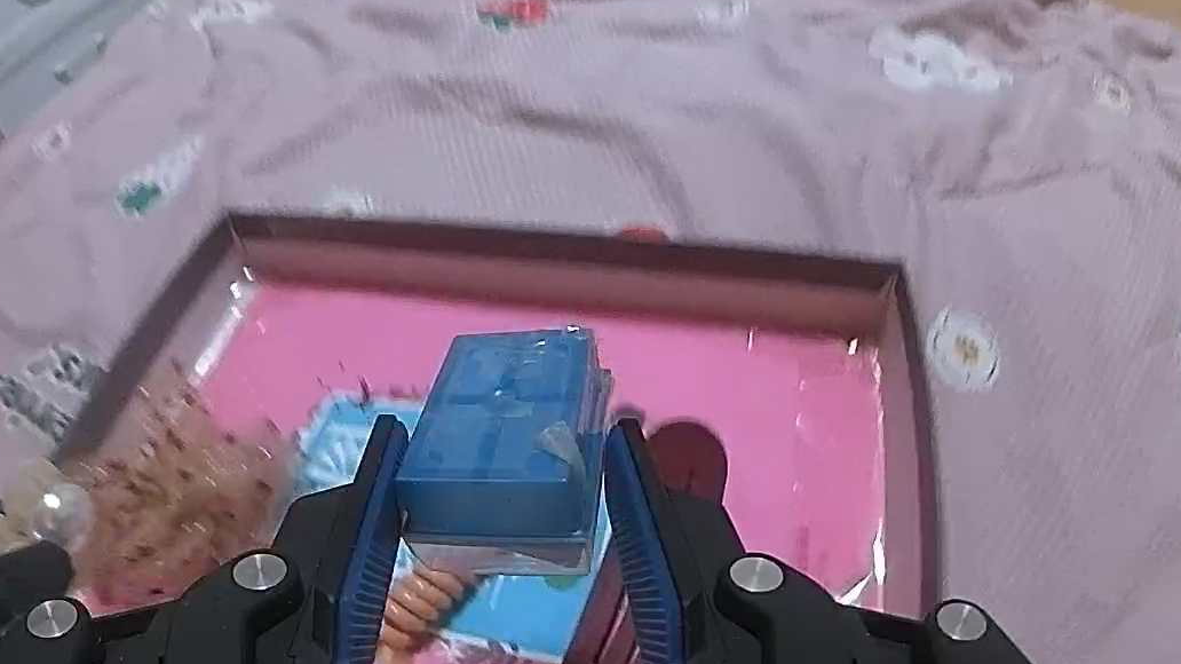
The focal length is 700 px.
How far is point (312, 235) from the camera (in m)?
0.314
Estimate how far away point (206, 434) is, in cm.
24.4
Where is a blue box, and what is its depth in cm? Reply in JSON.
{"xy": [502, 461], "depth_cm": 10.4}
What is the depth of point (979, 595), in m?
0.171
